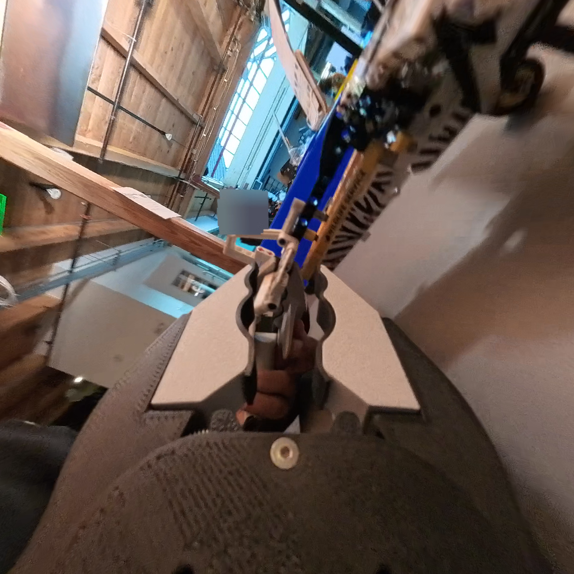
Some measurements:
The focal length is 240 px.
depth at the surface at (395, 181)	0.13 m
3D distance between the surface at (433, 354) and the surface at (44, 330)	5.61 m
depth at the surface at (433, 354)	0.13 m
how much farther the surface at (44, 330) is than the surface at (115, 4)	1.34 m
